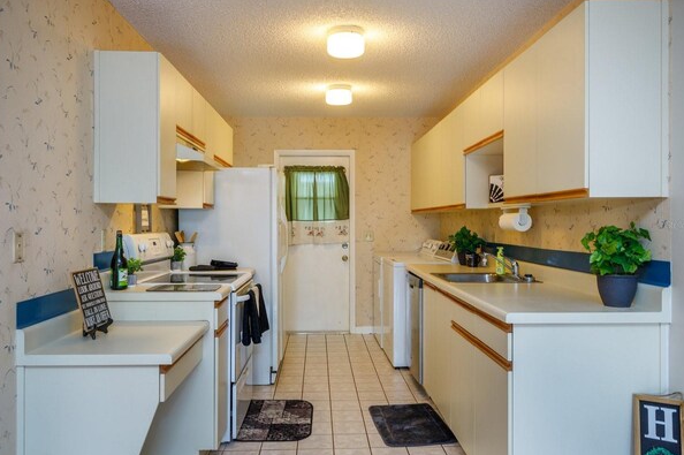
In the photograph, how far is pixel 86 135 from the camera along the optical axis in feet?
7.14

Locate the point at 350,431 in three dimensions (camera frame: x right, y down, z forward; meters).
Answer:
(0.05, 1.20, 2.77)

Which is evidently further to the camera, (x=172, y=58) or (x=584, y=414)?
(x=172, y=58)

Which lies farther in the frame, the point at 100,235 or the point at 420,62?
the point at 420,62

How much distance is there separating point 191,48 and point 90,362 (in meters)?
2.15

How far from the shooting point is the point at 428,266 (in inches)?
143

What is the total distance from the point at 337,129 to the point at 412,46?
2100 millimetres

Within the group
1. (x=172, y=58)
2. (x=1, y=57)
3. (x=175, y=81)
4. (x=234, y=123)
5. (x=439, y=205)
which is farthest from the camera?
(x=234, y=123)

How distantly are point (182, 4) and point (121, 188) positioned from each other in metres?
1.02

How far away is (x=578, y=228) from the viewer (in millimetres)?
2380

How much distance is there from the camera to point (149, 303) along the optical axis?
2228mm

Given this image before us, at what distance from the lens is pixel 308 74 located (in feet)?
11.7

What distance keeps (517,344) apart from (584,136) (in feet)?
2.71

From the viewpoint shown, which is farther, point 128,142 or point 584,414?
point 128,142

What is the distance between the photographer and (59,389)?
66.2 inches

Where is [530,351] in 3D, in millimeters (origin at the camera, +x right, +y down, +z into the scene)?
(718, 474, 1787)

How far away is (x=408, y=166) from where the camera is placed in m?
5.10

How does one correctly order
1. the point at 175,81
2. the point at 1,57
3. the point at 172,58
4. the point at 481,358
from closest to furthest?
1. the point at 1,57
2. the point at 481,358
3. the point at 175,81
4. the point at 172,58

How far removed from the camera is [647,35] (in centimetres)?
176

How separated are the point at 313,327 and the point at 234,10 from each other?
350 centimetres

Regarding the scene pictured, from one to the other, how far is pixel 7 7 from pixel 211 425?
1.92m

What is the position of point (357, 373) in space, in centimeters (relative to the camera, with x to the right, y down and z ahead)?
(13, 119, 381)

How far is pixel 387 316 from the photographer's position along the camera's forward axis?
4.21 m
